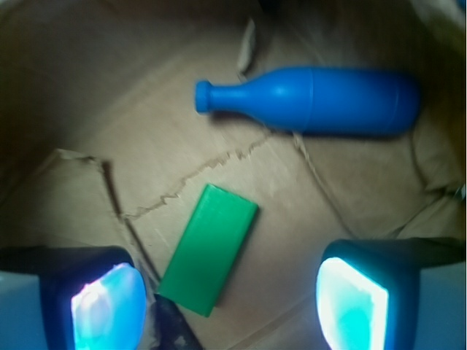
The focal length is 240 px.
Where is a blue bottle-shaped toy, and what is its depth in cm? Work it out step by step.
Pixel: (307, 100)
Opposite edges: (195, 95), (419, 105)
Size in the image = √((419 - 195)² + (105 - 95)²) = 224 px
Physical size ≈ 11.1 cm
Distance = focal length · physical size / size in the image = 240 · 11.1 / 224 = 11.9 cm
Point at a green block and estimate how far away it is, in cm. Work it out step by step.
Pixel: (203, 258)
Opposite edges: (182, 305), (232, 194)
Size in the image = √((232 - 182)² + (305 - 194)²) = 122 px
Physical size ≈ 6.1 cm
Distance = focal length · physical size / size in the image = 240 · 6.1 / 122 = 12.0 cm
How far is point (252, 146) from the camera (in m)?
0.144
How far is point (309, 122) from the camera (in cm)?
12.0
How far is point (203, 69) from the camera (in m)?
0.155
